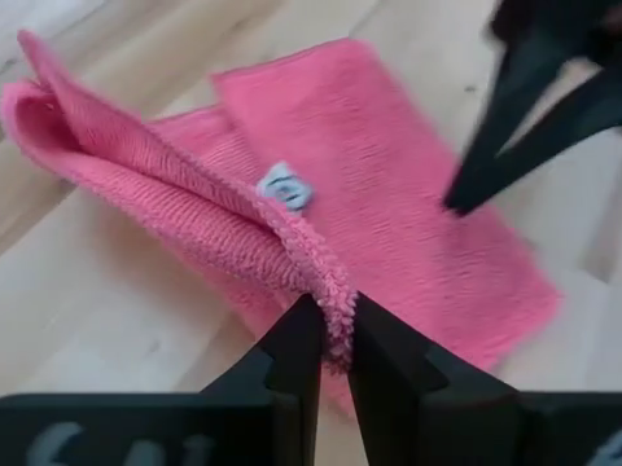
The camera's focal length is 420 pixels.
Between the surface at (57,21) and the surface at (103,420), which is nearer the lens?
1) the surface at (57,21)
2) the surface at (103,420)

2)

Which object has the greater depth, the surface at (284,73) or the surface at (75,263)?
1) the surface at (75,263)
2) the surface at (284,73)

2)

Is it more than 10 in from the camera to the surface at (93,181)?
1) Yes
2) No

2)

